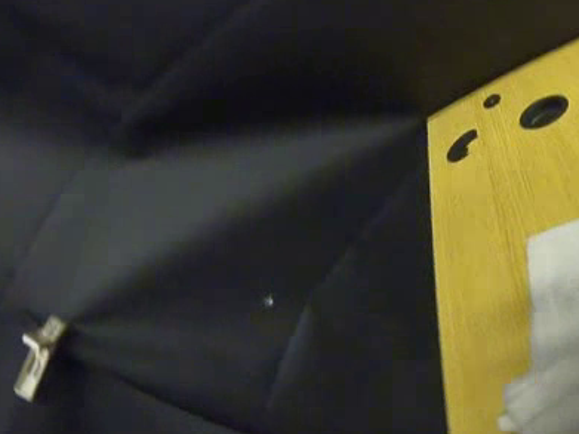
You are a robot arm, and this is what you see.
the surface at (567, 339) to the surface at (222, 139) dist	18.2 inches
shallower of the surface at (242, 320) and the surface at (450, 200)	The surface at (450, 200)
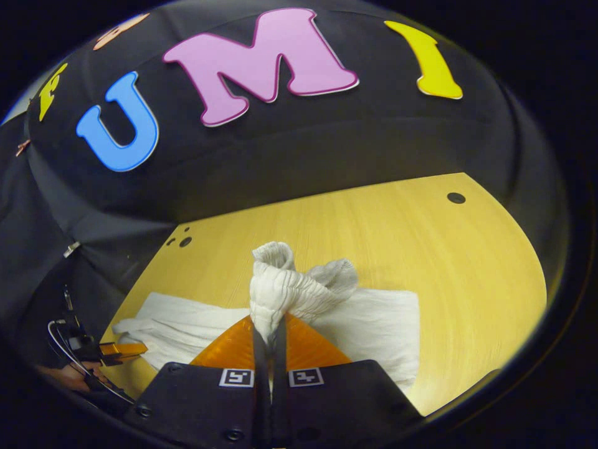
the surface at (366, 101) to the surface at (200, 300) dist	27.0 inches
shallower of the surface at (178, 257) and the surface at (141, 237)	The surface at (178, 257)
